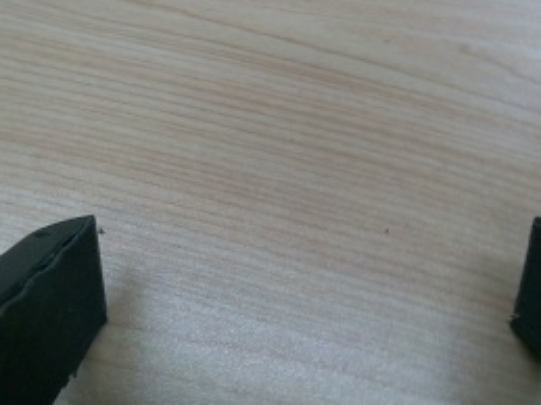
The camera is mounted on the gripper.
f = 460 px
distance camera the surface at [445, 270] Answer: 10.1 cm
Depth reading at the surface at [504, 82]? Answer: 12.7 cm
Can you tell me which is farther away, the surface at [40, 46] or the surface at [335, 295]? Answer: the surface at [40, 46]
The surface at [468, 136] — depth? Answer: 11.8 cm
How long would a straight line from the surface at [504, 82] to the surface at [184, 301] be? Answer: 10.4 cm
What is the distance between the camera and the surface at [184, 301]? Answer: 9.7 cm
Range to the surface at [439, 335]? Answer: 9.4 cm
